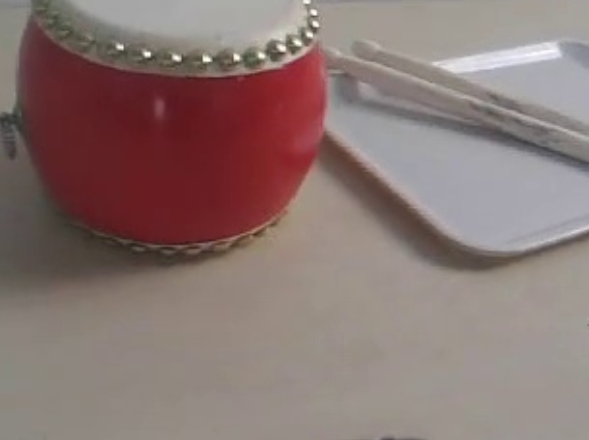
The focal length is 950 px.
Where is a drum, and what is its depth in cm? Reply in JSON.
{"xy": [167, 118], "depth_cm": 37.8}
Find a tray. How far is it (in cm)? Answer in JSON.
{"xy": [493, 193], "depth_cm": 51.4}
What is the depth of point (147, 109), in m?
0.375
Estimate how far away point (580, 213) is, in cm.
51.1
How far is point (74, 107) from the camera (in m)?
0.385
